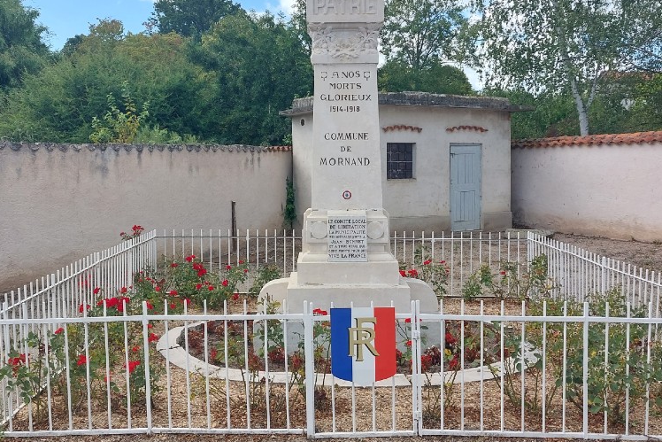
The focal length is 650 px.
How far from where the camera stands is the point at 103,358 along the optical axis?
470 cm

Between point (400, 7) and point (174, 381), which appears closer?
point (174, 381)

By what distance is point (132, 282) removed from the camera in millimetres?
8003

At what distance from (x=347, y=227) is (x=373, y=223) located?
25 cm

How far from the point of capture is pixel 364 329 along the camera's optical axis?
428 centimetres

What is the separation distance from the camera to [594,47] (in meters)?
16.2

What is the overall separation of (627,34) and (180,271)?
44.7 ft

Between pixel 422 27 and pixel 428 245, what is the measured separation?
13296mm

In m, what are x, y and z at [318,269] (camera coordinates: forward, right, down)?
(5.97, -0.11, 0.45)

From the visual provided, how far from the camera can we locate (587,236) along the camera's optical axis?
13.7m

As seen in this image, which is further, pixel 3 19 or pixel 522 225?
pixel 3 19

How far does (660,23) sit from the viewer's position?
50.1 feet

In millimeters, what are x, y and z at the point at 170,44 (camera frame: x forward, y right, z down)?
(33893, -8275, -9112)

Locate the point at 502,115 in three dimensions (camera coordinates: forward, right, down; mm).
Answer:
(15035, 4041, -2486)

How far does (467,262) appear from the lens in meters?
10.8

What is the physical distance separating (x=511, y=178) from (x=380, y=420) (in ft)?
40.8

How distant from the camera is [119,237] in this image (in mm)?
10287

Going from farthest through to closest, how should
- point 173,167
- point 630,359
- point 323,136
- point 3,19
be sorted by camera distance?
1. point 3,19
2. point 173,167
3. point 323,136
4. point 630,359

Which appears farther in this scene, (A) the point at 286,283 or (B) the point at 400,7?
(B) the point at 400,7

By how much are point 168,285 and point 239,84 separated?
1245 cm

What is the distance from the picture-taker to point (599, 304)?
17.5 feet

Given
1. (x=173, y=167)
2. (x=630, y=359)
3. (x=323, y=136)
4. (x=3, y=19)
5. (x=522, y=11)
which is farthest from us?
(x=3, y=19)

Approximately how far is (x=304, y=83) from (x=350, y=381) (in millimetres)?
15844
